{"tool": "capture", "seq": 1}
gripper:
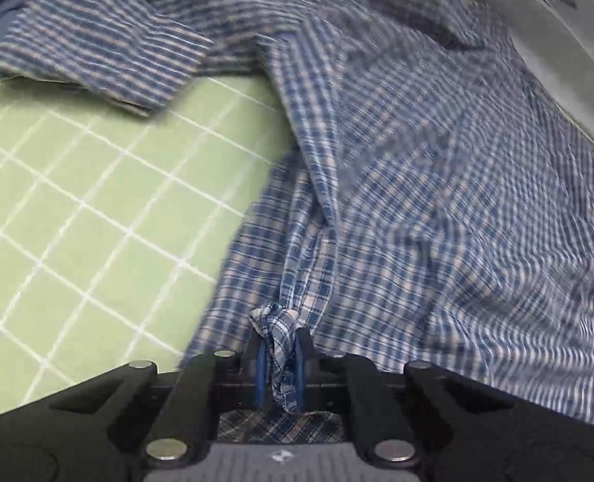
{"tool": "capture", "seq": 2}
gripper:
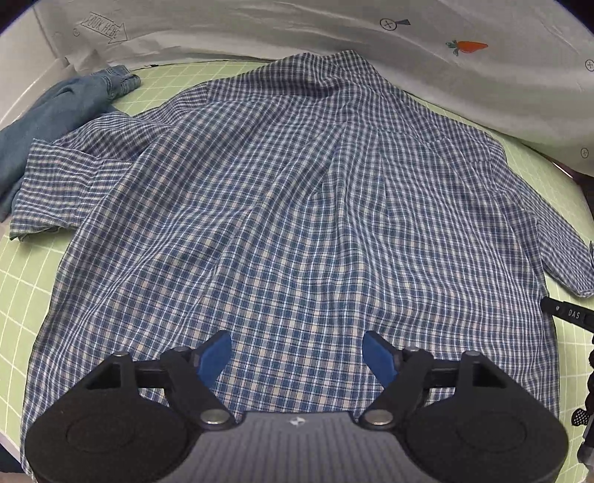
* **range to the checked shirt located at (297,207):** 26.4 cm
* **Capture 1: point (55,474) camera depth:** 4.5 cm
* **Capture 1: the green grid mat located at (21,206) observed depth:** 20.6 cm
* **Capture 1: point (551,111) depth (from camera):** 38.4 cm
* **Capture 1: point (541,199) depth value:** 33.0 cm
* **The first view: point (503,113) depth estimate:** 36.5 cm
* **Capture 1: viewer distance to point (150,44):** 25.6 cm
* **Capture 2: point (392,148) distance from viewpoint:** 31.5 cm
